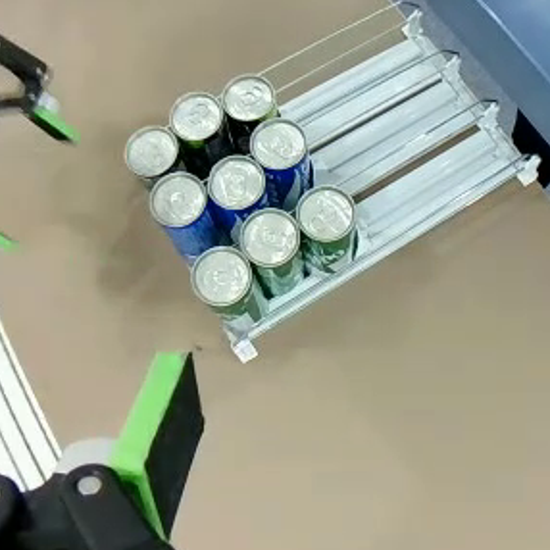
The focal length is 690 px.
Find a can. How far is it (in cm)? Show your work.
Location: (277, 145)
Opposite edges: (265, 171), (308, 154)
Apparent size = sqrt((308 - 265)**2 + (171 - 154)**2) = 46 px
True size ~ 4.1 cm
Distance = focal length * true size / apparent size = 690 * 4.1 / 46 = 61.5 cm
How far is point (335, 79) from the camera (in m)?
0.80
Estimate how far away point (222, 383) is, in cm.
66.9
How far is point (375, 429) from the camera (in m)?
0.66
